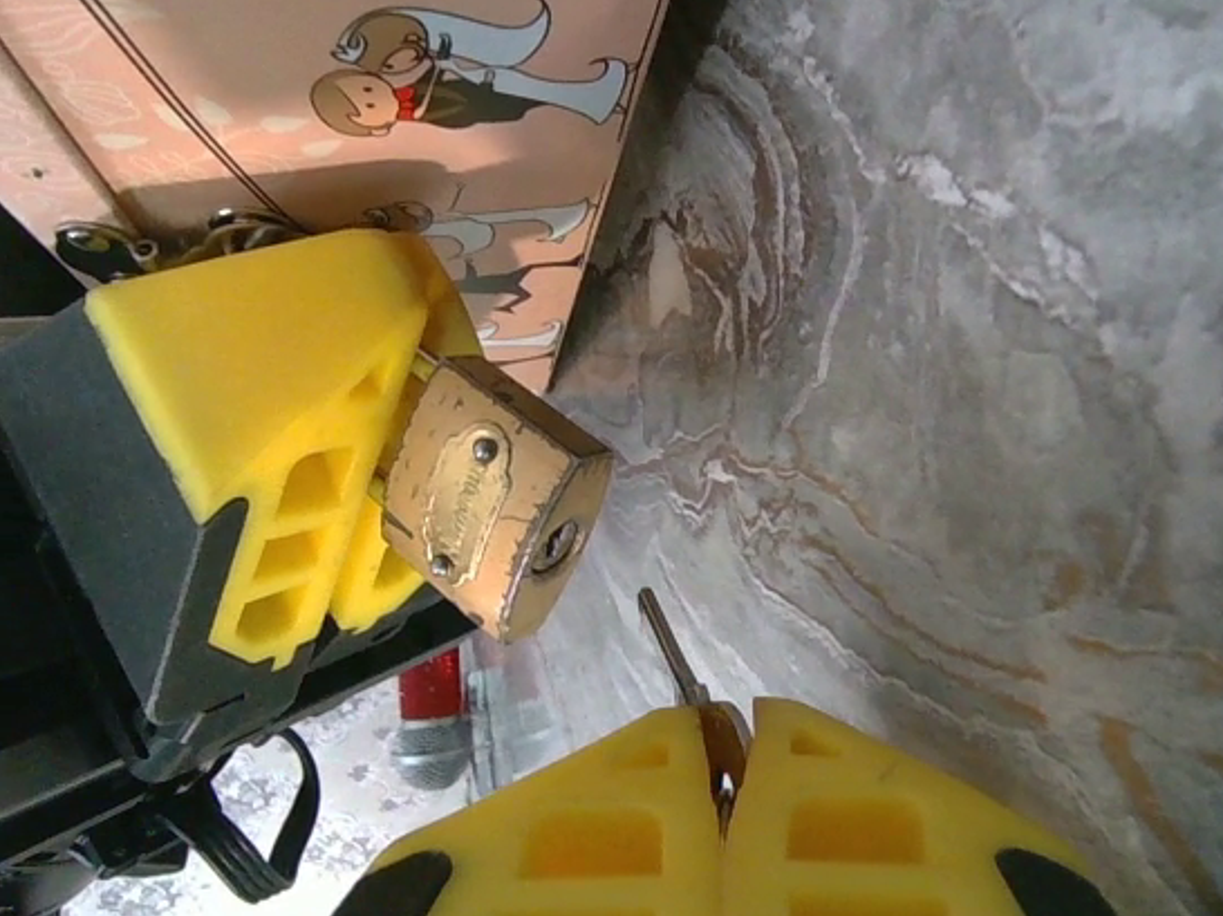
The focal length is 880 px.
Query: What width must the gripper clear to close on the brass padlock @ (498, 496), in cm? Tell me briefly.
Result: About 2.7 centimeters, judging by the image.
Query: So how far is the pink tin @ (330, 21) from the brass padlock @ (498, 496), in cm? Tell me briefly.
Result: About 5.4 centimeters.
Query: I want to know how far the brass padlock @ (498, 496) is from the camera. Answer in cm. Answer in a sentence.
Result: It's roughly 10.2 centimeters from the lens.
